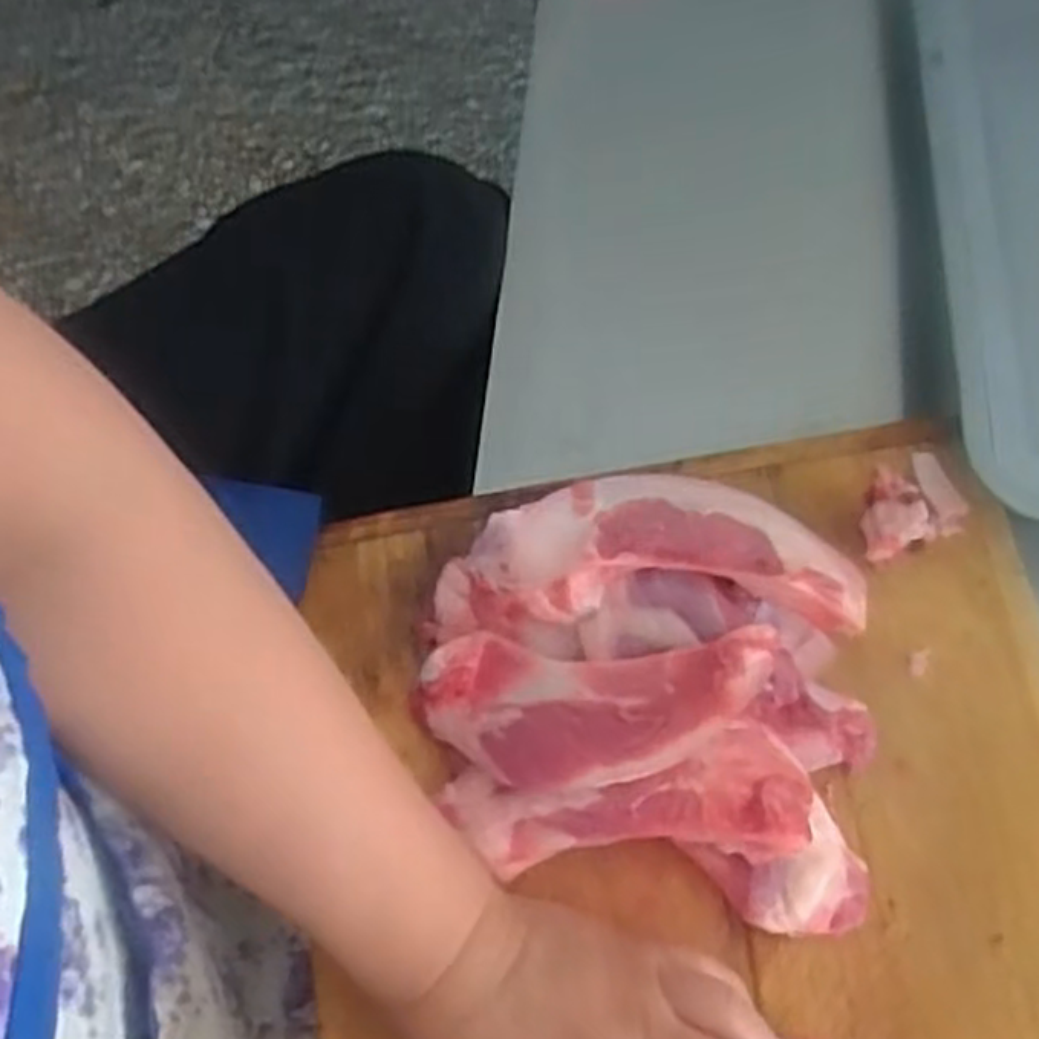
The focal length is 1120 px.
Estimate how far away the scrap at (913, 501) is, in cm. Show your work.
Opposite edges: (863, 547), (968, 504)
Physical size ≈ 5.1 cm
Size in pixels = √((968 - 863)² + (547 - 504)²) = 113 px
Distance from the camera = focal length × physical size / size in pixels = 1120 × 5.1 / 113 = 50.5 cm
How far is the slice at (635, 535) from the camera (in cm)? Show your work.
Opposite edges: (459, 565), (865, 581)
Physical size ≈ 17.4 cm
Size in pixels = √((865 - 459)² + (581 - 565)²) = 406 px
Distance from the camera = focal length × physical size / size in pixels = 1120 × 17.4 / 406 = 48.0 cm
